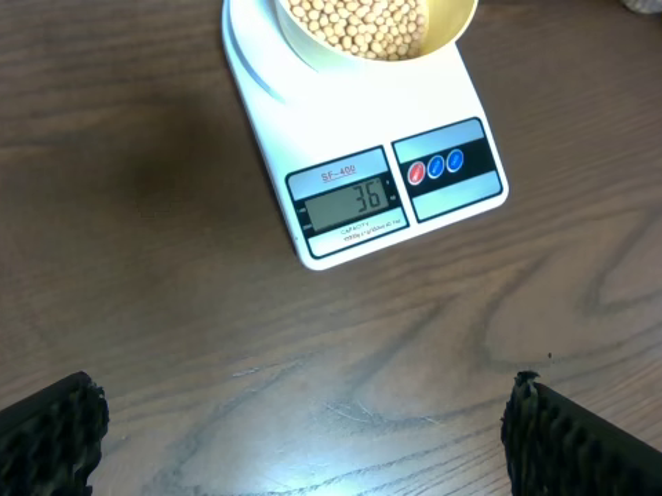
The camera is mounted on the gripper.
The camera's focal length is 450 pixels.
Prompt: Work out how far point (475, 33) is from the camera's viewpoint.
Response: 34.1 cm

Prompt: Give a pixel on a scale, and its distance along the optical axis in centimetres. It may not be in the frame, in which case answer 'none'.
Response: (279, 117), 27.3 cm

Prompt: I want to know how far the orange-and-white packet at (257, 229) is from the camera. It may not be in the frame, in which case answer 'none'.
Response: none

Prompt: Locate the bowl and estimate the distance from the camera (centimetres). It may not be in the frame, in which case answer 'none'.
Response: (457, 32), 23.7 cm

